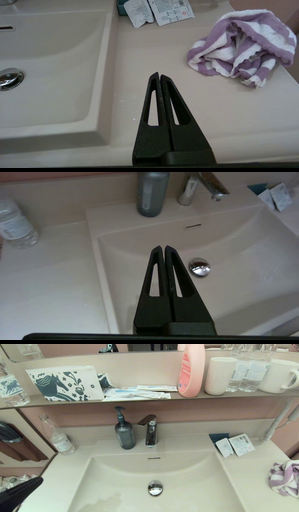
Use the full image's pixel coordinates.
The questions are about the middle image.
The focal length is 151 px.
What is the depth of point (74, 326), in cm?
31.0
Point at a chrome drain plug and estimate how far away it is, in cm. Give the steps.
Position in the image: (199, 266)
Edge pixels: (191, 261), (207, 274)
Size in the image = √((207 − 191)² + (274 − 261)²) = 21 px
Actual size ≈ 6.7 cm
Depth = focal length × actual size ÷ size in the image = 151 × 6.7 ÷ 21 = 48.2 cm
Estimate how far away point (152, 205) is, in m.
0.405
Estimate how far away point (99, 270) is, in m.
0.324
